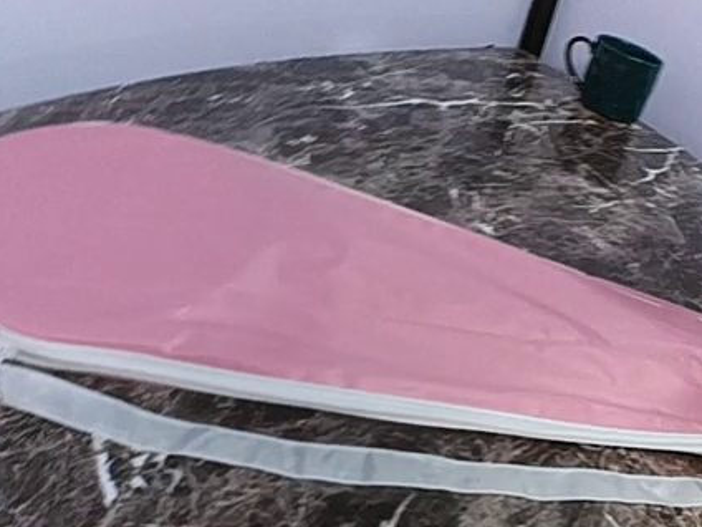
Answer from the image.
Which is nearer to the camera, would you say: the loose white zip strip @ (361, 456) or the mug @ (616, 72)?
loose white zip strip
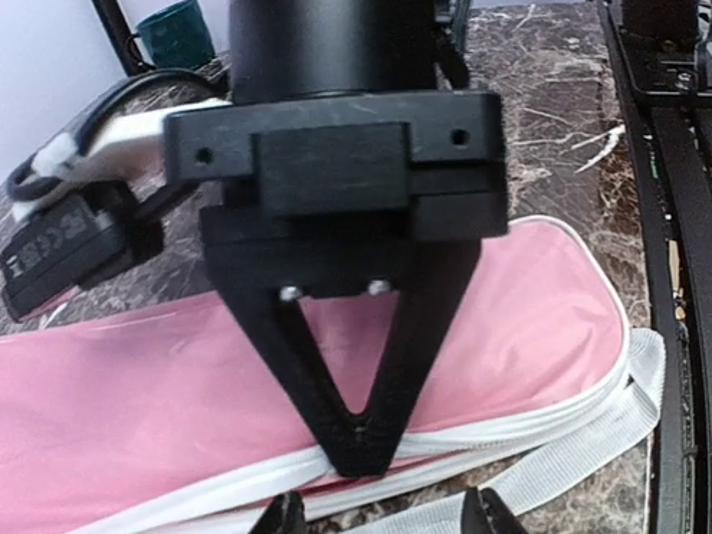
Which is nearer to the camera, would you say: the spot at (494, 511) or the loose white webbing strap @ (560, 442)?
spot at (494, 511)
